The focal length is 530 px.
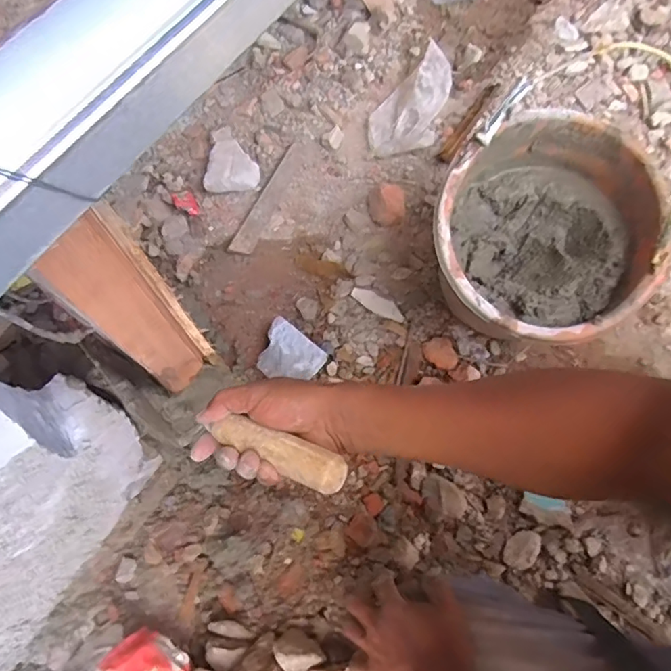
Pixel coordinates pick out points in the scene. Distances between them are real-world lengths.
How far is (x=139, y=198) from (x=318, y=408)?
22.10 inches

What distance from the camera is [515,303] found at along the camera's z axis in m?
0.574

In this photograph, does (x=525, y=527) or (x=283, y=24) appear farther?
(x=283, y=24)

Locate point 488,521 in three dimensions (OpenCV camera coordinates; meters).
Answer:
(0.191, 0.232, 0.664)

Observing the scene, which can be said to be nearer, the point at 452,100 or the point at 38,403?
the point at 38,403

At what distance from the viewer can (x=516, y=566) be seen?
0.637 meters

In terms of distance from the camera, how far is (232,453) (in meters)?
0.439

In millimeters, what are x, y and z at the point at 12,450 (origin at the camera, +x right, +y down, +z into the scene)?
(-251, 89, 414)

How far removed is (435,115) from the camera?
852 mm

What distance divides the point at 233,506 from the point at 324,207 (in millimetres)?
454

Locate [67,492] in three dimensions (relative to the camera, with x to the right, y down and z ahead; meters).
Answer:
(-0.260, 0.152, 0.517)

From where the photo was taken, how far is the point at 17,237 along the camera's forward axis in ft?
0.734

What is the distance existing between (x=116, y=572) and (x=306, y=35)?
0.887 meters

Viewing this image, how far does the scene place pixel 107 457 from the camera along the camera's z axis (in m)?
0.550

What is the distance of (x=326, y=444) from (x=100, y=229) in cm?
23.8

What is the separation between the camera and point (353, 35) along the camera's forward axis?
0.923 meters

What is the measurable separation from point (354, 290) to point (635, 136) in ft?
1.710

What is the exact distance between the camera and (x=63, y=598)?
1.996 feet

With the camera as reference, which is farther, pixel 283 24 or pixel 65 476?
pixel 283 24

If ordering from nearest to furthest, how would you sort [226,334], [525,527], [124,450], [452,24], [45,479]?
[45,479] → [124,450] → [525,527] → [226,334] → [452,24]

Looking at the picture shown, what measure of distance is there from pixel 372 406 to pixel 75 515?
344 millimetres

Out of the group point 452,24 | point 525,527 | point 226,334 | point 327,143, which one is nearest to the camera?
point 525,527

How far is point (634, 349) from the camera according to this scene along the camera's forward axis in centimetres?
70.4
